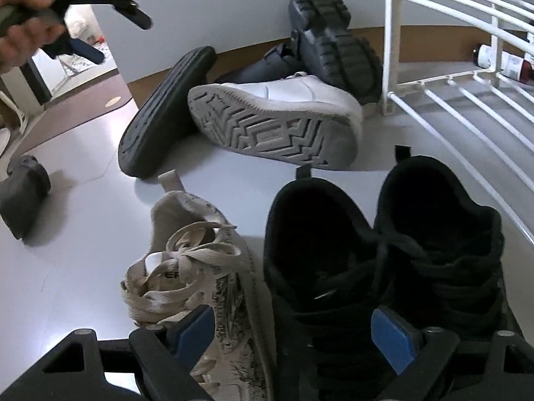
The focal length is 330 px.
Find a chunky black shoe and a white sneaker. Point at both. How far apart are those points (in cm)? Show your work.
Chunky black shoe: pixel (325, 258), depth ≈ 29.8 cm
White sneaker: pixel (298, 118), depth ≈ 40.2 cm
Gap across the image ≈ 17.1 cm
Depth gap = 40.2 - 29.8 = 10.4 cm
Total distance = √(gap across the image² + depth gap²) = √(17.1² + 10.4²) = 20.0 cm
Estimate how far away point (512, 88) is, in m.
0.511
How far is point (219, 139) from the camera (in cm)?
50.7
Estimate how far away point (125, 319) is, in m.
0.349
